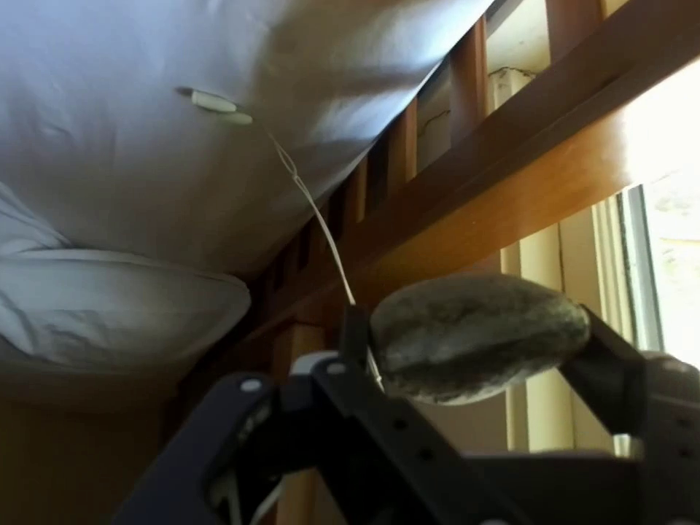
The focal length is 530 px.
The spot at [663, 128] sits 0.219 metres from the camera.
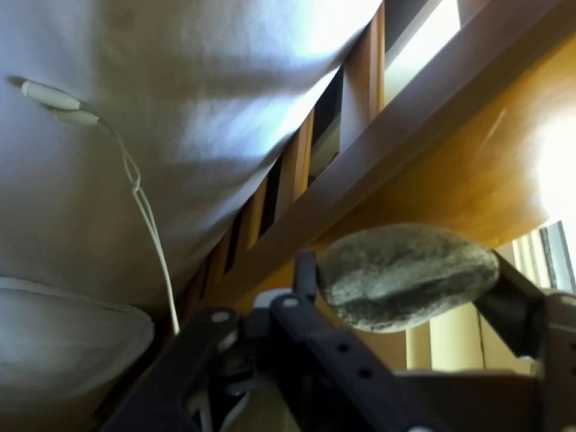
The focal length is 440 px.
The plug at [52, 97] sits 0.270 metres from the camera.
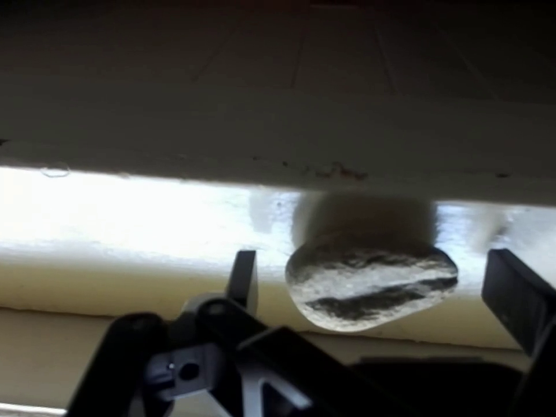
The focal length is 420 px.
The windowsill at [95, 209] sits 0.167 metres from the camera.
